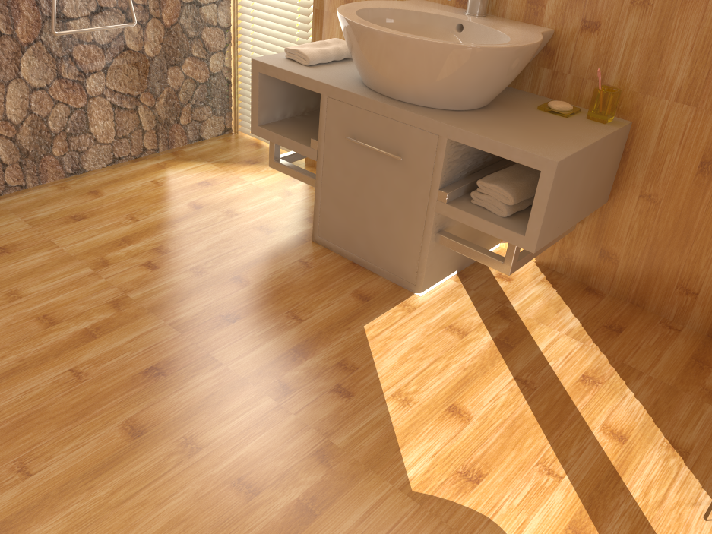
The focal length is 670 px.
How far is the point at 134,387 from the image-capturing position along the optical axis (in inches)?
66.3

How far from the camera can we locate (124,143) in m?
2.79

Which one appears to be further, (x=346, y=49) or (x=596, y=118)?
(x=346, y=49)

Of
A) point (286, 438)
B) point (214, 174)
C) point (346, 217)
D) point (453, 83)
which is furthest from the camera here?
point (214, 174)

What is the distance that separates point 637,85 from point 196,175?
170 cm

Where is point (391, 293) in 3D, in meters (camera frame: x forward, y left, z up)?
(2.16, -0.11, -0.09)

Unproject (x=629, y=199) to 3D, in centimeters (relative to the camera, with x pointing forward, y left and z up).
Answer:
(212, -85, 21)

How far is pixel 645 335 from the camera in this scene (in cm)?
209

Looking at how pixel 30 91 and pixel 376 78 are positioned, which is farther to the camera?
pixel 30 91

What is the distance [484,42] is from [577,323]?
2.99 feet

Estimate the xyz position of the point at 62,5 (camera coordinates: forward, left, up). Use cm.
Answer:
(237, 103, 92)

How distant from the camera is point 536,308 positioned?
2162 mm

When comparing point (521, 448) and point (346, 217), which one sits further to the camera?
point (346, 217)

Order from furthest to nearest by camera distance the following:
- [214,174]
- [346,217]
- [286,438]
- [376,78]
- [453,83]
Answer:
1. [214,174]
2. [346,217]
3. [376,78]
4. [453,83]
5. [286,438]

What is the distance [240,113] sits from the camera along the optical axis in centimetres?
321

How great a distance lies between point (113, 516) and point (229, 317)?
2.39ft

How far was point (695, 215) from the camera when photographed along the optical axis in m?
2.01

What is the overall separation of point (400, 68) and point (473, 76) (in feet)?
0.66

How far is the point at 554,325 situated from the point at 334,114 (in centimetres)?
95

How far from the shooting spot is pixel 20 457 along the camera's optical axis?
4.80 feet

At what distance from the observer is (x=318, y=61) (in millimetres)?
2267

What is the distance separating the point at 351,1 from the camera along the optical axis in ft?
8.36

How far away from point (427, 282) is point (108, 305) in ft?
3.20
